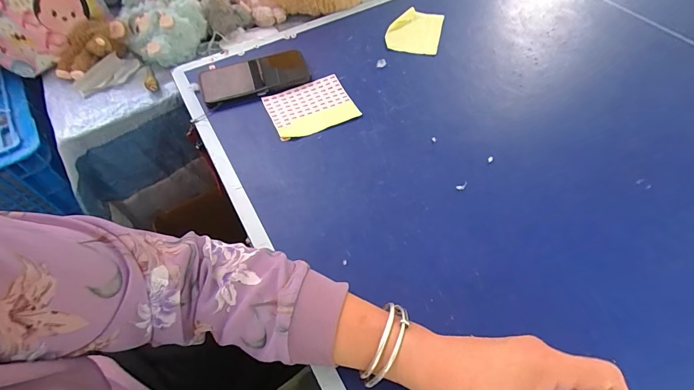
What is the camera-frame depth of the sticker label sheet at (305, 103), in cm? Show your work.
Edge pixels: (271, 121), (348, 95)
True size across the view ≈ 12.1 cm
Size in the image = √((348 − 271)² + (121 − 95)²) = 81 px
Focal length ≈ 360 px
Depth = focal length × true size ÷ size in the image = 360 × 12.1 ÷ 81 = 53.8 cm
